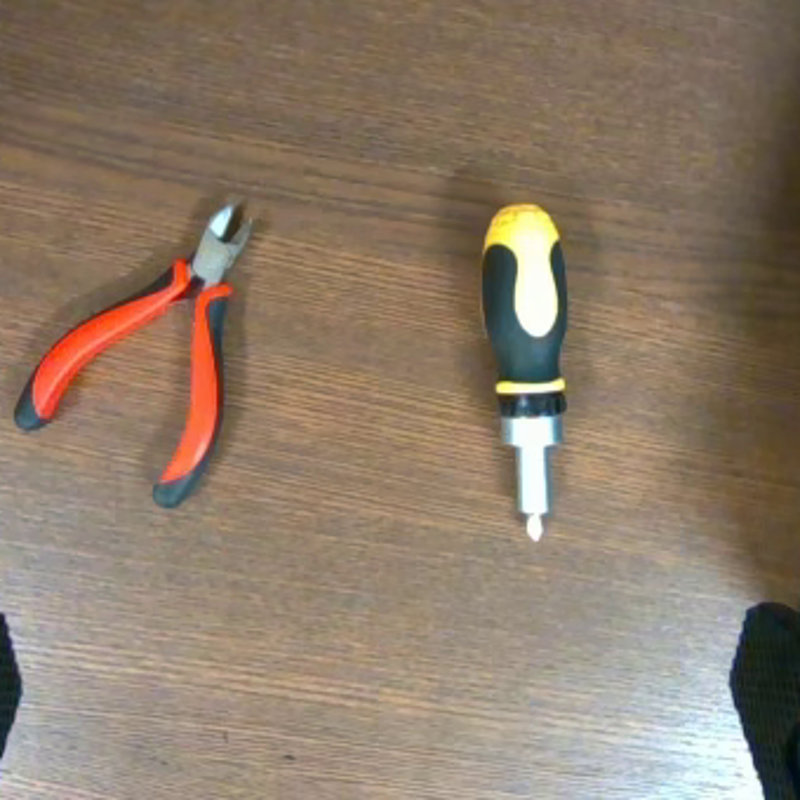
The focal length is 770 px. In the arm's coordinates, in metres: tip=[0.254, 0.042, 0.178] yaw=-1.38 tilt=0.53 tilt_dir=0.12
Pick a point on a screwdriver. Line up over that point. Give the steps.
Screwdriver: at (523, 245)
Where the gripper would land: (355, 506)
Offset right in the picture ≈ 0.055 m
Offset up in the picture ≈ 0.092 m
Picture right, in the arm's axes = (cos(yaw), sin(yaw)) = (cos(-1.38), sin(-1.38)) = (0.190, -0.982)
Picture up, in the arm's axes = (-sin(yaw), cos(yaw)) = (0.982, 0.190)
Move = offset right × picture right + offset up × picture up = 0.055 × (0.190, -0.982) + 0.092 × (0.982, 0.190) = (0.101, -0.037) m
New position = tip + move = (0.254, 0.042) + (0.101, -0.037) = (0.355, 0.005) m
Distance to move = √(0.101² + (-0.037)²) = 0.108 m
Lined up before the move (within 0.02 m)? 0.108 ≥ 0.02, so no
